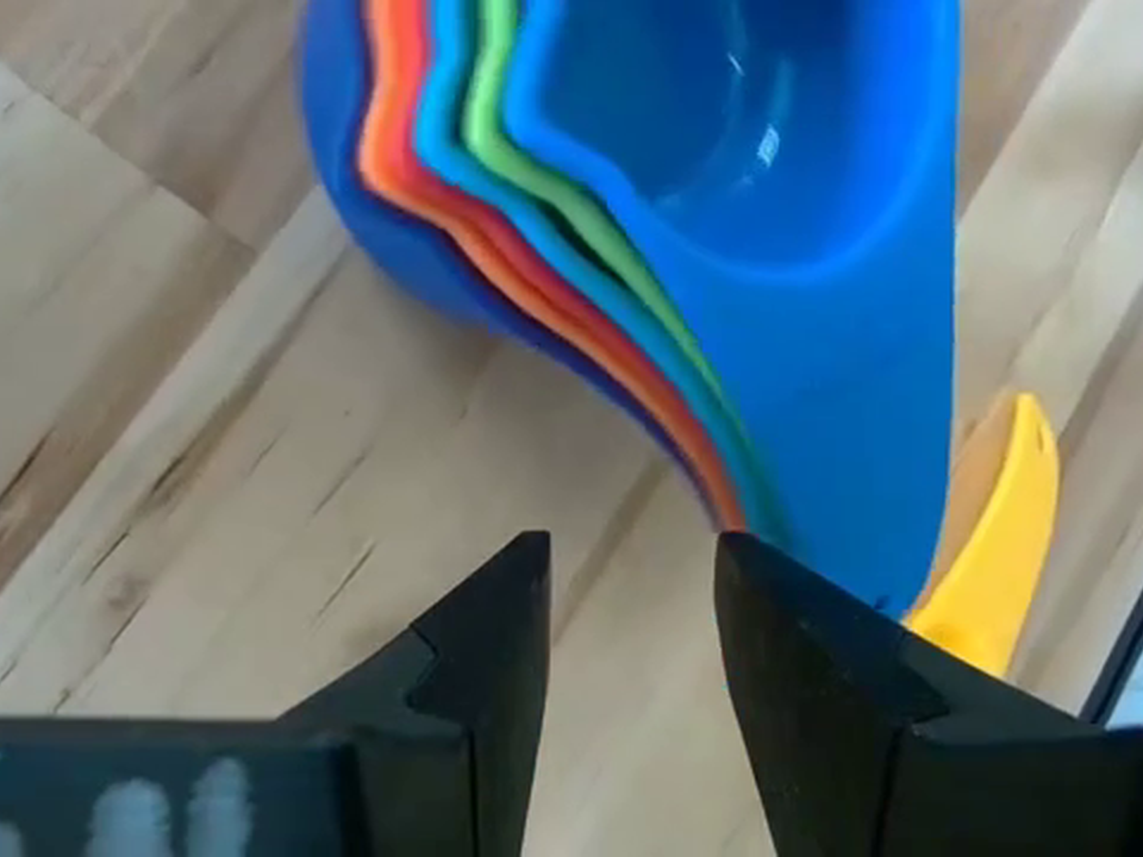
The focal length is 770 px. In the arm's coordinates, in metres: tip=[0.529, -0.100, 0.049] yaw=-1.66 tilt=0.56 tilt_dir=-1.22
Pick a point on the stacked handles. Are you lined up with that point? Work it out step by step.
Stacked handles: pixel (725, 486)
Spot straight below the gripper: (491, 500)
Gap right in the image ≈ 0.007 m
Gap up in the image ≈ 0.013 m
Image right, in the arm's axes = (cos(yaw), sin(yaw)) = (cos(-1.66), sin(-1.66)) = (-0.089, -0.996)
Image up, in the arm's axes = (-sin(yaw), cos(yaw)) = (0.996, -0.089)
Move = gap right * image right + gap up * image up = 0.007 * (-0.089, -0.996) + 0.013 * (0.996, -0.089) = (0.012, -0.008) m
Target = tip + move = (0.529, -0.100) + (0.012, -0.008) = (0.541, -0.108) m
Length of the move = sqrt(0.012^2 + (-0.008)^2) = 0.014 m
Lined up (within 0.02 m)? 0.014 < 0.02, so yes
